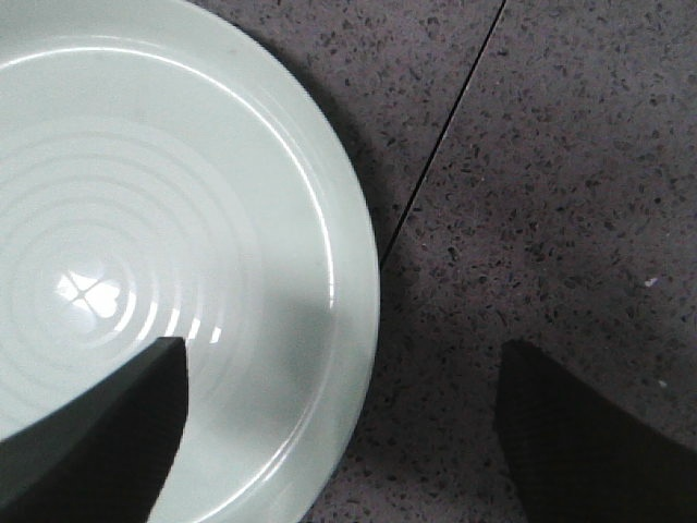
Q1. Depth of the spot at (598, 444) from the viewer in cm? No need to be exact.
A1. 8 centimeters

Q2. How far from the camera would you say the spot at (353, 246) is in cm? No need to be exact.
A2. 17 centimeters

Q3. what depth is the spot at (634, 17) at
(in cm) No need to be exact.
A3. 19 centimeters

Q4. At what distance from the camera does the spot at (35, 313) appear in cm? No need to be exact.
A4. 17 centimeters

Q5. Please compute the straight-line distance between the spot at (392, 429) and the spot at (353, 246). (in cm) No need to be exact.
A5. 6 centimeters

